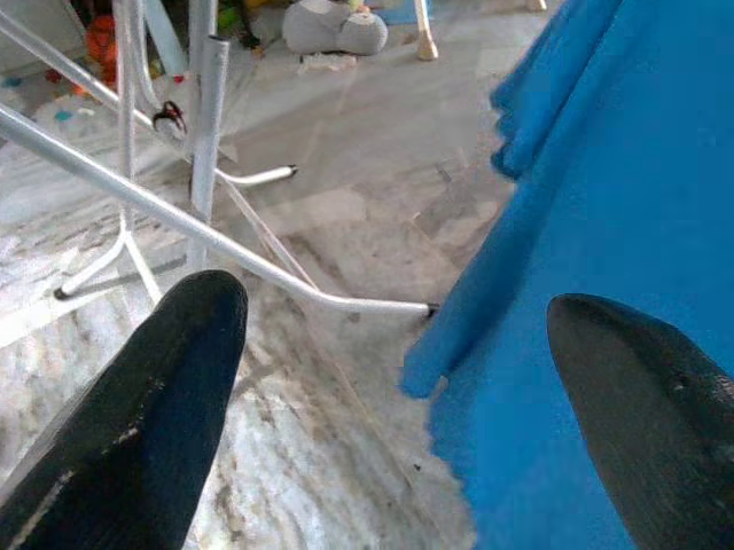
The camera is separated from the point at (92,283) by 101.3cm.
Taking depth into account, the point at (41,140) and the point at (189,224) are 16.8cm apart.
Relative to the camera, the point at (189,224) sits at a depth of 54.3cm.
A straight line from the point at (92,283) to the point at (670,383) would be 115.1cm long.
